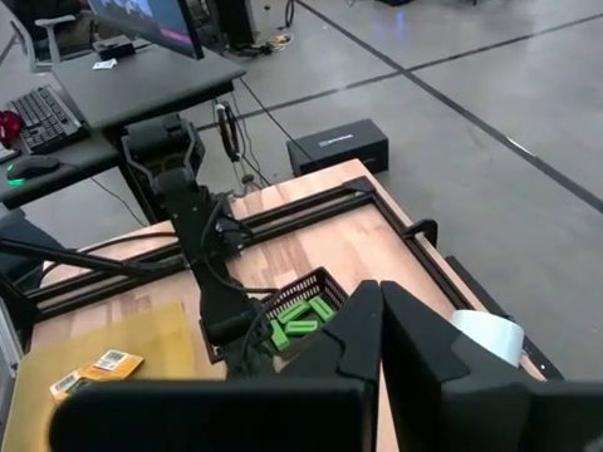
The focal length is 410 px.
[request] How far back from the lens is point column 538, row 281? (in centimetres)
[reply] 171.2cm
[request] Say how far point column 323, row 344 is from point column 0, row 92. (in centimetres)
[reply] 453.8cm
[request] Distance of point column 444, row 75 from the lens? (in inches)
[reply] 130.8in
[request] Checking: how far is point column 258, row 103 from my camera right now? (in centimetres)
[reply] 339.5cm
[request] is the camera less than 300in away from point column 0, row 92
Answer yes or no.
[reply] yes
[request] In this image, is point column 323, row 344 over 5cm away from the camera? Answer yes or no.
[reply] yes
